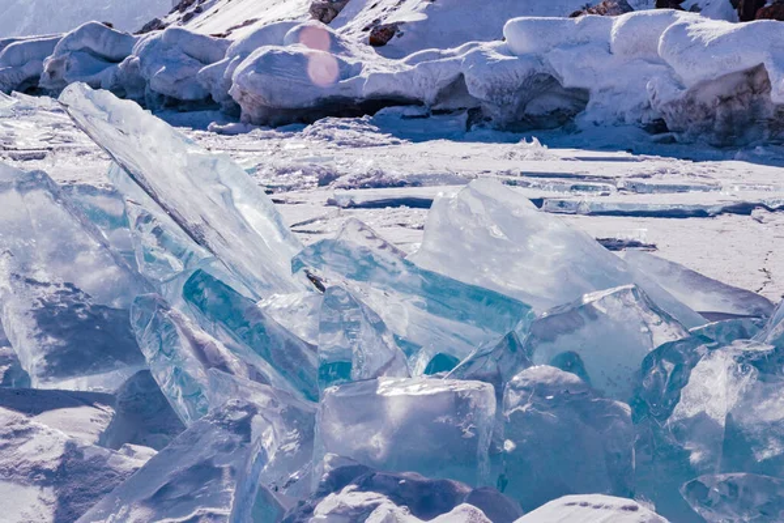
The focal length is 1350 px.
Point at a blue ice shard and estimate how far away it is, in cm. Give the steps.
Location: (524, 251)
Opposite edges: (427, 220), (704, 322)
Apparent span = √((704 - 427)² + (322 - 220)²) = 295 px
Actual span ≈ 97.6 cm
Distance from the camera = focal length × actual span / apparent span = 1350 × 97.6 / 295 = 446.6 cm
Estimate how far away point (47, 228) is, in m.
4.39
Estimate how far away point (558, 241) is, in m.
4.47
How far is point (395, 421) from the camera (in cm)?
396.3
